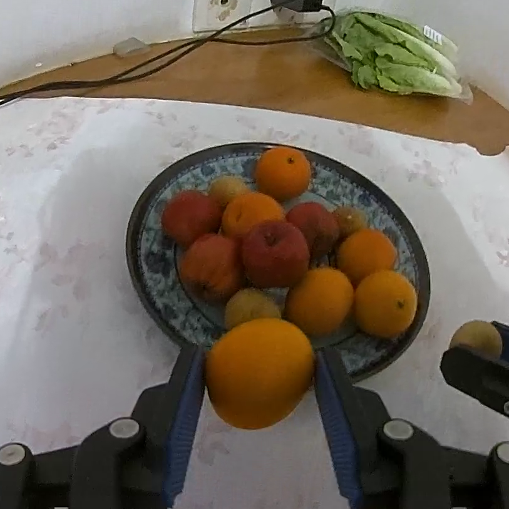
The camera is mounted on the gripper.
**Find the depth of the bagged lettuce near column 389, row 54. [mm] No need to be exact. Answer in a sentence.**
The bagged lettuce near column 389, row 54 has a depth from the camera of 412 millimeters.

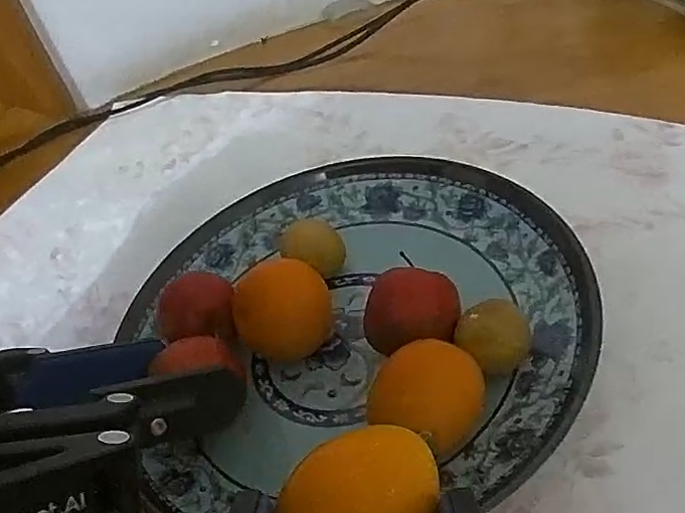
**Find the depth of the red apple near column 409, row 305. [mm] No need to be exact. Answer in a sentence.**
The red apple near column 409, row 305 has a depth from the camera of 187 millimeters.

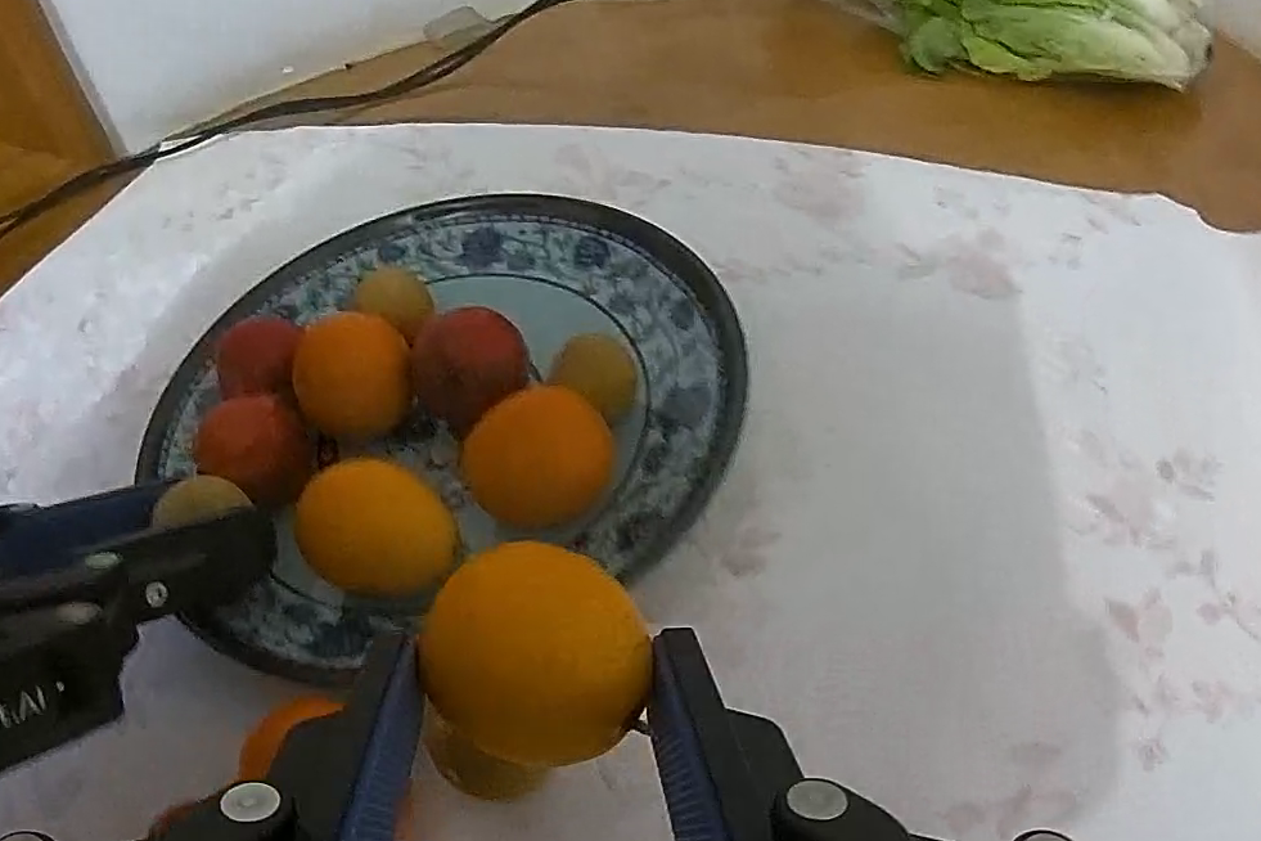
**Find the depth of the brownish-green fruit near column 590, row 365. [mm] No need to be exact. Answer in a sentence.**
The brownish-green fruit near column 590, row 365 has a depth from the camera of 196 millimeters.

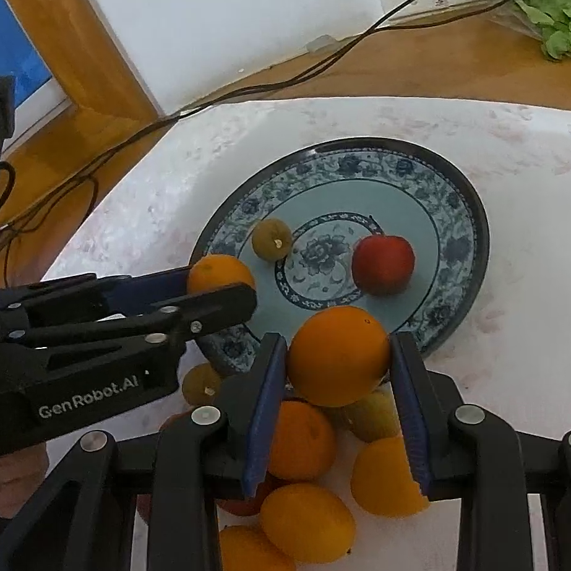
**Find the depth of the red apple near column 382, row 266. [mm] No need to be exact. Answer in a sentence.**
The red apple near column 382, row 266 has a depth from the camera of 174 millimeters.

